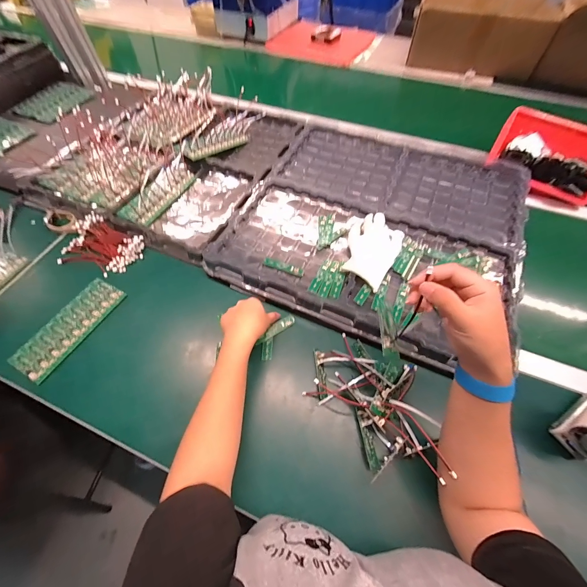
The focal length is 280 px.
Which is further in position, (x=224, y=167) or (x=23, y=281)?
(x=224, y=167)

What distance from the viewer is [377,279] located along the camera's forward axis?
0.514m

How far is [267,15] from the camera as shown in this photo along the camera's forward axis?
1107mm

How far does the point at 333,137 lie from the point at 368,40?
0.768 metres

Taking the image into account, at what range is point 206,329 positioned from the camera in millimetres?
566

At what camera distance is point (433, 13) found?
927 mm

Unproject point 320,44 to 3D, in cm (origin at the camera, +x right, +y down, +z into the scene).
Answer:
(11.5, -107.4, 119.4)

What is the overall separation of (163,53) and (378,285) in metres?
2.027

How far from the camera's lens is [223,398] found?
371 millimetres

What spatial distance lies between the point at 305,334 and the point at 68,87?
1.198 metres

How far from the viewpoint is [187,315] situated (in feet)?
1.871

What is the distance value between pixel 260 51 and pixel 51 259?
1.182 m

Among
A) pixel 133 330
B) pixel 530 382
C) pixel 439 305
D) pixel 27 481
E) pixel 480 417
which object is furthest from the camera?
pixel 27 481

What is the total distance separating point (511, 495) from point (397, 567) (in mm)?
147

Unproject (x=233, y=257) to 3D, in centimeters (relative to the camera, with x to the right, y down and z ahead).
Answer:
(-12.2, -7.2, 56.0)

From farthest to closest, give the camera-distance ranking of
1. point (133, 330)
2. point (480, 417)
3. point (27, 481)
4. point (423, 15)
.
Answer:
point (423, 15) → point (27, 481) → point (133, 330) → point (480, 417)

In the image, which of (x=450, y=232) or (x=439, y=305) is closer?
(x=439, y=305)

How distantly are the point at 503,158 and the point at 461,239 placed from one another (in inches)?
13.61

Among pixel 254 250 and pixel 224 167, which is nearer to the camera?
pixel 254 250

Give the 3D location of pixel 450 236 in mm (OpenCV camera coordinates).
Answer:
(316, -116, 560)

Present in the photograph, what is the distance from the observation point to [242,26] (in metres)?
1.132

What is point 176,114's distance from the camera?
0.807m

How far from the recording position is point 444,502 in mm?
338
